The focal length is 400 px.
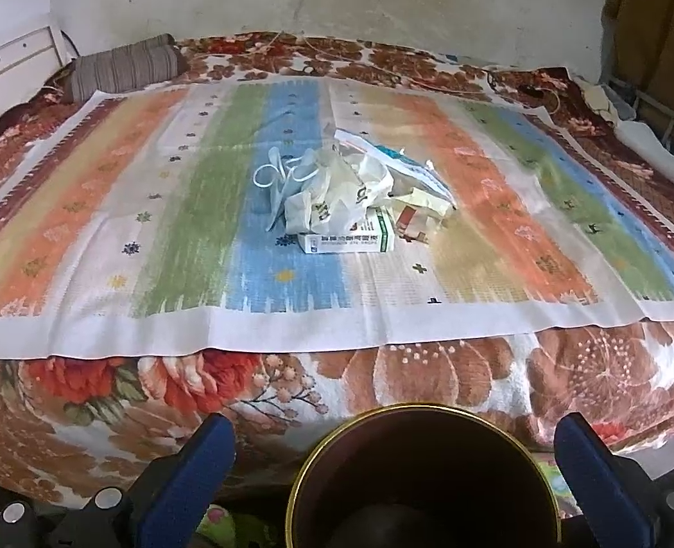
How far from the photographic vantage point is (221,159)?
0.610 metres

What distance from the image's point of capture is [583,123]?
3.430 feet

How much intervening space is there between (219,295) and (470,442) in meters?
0.293

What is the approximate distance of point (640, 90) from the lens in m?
1.004

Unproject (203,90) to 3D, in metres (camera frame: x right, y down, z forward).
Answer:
(-0.358, -0.477, 0.909)

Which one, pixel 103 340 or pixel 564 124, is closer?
pixel 103 340

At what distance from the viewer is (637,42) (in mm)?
925

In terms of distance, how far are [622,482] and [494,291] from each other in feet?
1.179

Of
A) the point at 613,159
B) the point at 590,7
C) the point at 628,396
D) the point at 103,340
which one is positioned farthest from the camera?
the point at 590,7

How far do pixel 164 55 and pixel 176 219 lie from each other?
0.879m

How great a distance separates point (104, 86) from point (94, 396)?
3.324ft

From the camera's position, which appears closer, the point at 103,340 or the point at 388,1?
the point at 103,340

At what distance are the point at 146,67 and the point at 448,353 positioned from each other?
1.173 meters

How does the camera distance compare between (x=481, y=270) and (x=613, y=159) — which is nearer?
(x=481, y=270)

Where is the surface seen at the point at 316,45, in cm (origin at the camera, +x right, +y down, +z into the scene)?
(-9.3, -75.7, 115.2)

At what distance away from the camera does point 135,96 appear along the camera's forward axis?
2.954ft

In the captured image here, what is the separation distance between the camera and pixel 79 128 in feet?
2.441

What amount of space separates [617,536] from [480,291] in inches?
14.26

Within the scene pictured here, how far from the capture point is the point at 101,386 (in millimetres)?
313

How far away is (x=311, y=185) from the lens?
425 millimetres

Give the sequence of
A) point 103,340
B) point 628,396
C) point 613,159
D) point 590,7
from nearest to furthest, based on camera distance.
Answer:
point 103,340 < point 628,396 < point 613,159 < point 590,7

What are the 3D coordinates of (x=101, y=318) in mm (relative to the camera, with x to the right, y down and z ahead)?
(-237, 38, 341)

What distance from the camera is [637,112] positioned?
3.401ft
